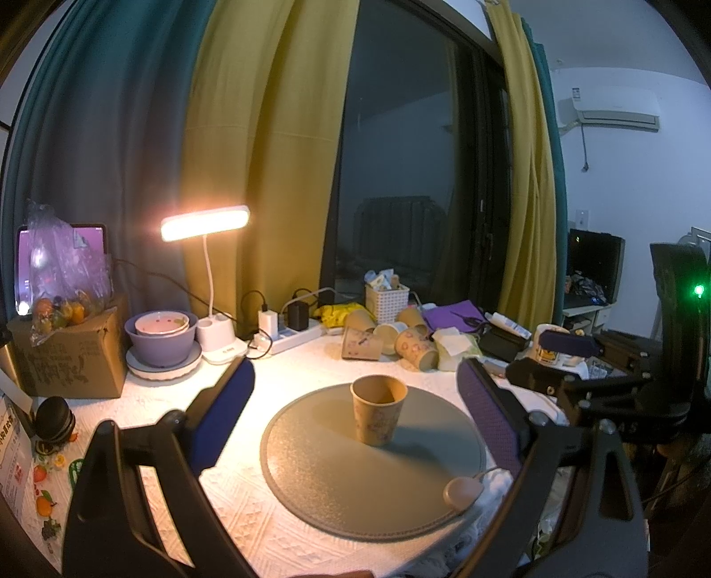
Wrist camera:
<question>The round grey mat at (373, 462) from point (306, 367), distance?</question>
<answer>28.1 cm</answer>
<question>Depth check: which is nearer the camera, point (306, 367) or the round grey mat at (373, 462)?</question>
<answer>the round grey mat at (373, 462)</answer>
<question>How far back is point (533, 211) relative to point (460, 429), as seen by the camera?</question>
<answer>67.1 cm</answer>
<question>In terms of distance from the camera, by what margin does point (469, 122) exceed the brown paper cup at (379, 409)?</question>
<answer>80.0 cm</answer>
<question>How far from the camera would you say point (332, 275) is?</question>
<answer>78.6 cm</answer>
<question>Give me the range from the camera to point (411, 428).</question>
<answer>36.3 cm</answer>
